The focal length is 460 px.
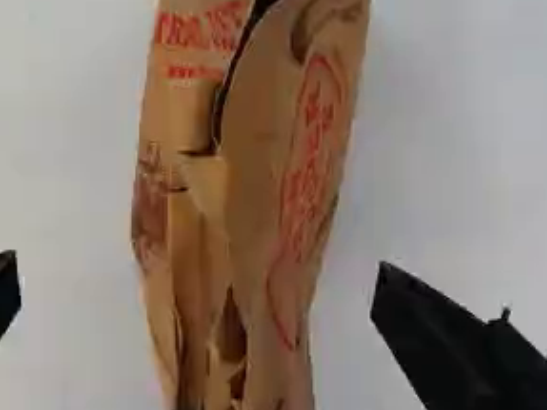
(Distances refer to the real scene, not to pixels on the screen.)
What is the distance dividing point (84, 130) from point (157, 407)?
34.3 centimetres

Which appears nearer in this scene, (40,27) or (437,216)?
(40,27)

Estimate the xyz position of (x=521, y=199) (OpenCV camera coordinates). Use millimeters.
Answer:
(255, -8, 527)

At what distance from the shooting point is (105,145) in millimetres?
434

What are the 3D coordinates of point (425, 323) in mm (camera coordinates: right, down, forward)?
(47, 37, 156)

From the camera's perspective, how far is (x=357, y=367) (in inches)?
22.44

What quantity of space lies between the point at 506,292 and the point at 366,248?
0.558ft

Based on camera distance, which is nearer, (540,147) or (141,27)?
(141,27)

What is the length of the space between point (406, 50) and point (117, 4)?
0.278 m

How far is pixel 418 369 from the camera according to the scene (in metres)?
0.162

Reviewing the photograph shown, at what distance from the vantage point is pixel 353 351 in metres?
0.562

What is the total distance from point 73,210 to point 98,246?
0.157 feet

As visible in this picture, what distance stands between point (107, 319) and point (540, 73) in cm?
51.5

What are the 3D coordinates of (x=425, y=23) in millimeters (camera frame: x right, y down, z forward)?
(141, -172, 446)

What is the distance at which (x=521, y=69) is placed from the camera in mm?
477

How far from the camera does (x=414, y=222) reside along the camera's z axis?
20.38 inches

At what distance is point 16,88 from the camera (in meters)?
0.400

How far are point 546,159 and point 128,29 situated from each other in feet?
1.447

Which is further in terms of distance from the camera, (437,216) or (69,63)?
(437,216)

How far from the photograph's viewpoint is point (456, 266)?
0.543m

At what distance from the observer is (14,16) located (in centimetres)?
37.8
